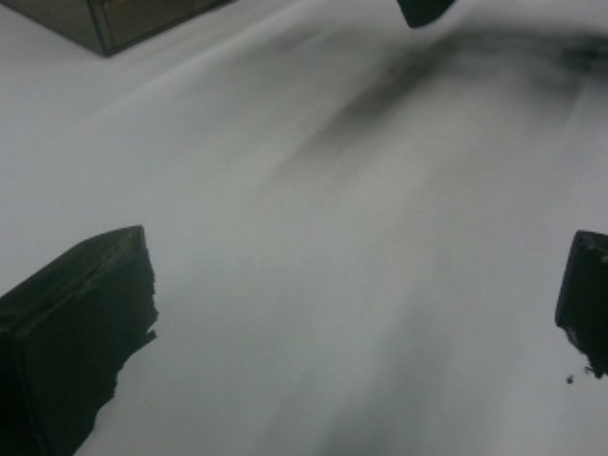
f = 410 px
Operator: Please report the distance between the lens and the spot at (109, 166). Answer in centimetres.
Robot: 21.0 cm.
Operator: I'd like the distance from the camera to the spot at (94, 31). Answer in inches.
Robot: 10.3 in.
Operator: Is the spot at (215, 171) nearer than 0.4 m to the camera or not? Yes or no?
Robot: Yes.
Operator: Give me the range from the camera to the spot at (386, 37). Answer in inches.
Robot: 12.5 in.
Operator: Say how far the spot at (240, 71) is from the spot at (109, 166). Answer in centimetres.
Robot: 11.1 cm.
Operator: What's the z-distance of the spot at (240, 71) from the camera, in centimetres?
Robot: 27.3 cm.
